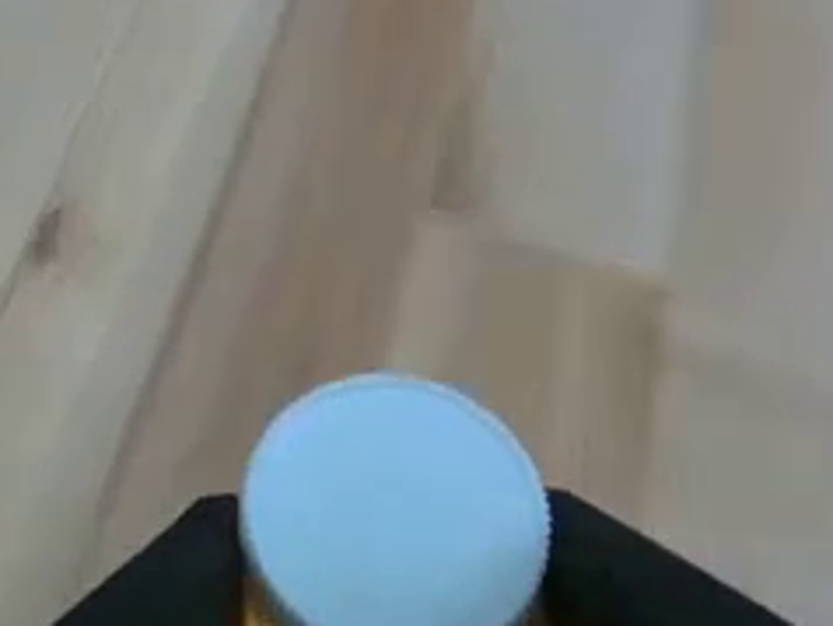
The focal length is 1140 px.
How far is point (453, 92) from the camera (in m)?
0.216
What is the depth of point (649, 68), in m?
0.227
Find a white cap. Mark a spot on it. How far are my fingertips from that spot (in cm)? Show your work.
Where the fingertips would meet: at (379, 548), depth ≈ 11.0 cm
White cap: at (390, 494), depth ≈ 10.0 cm
Forward = object depth - fingertip depth = 10.0 - 11.0 = -1.0 cm
Right of the fingertips ≈ 0.0 cm
Down from the fingertips ≈ -0.6 cm
Distance = sqrt(forward^2 + right^2 + down^2) = sqrt((-1.0)^2 + 0.0^2 + (-0.6)^2) = 1.2 cm
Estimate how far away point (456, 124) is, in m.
0.211
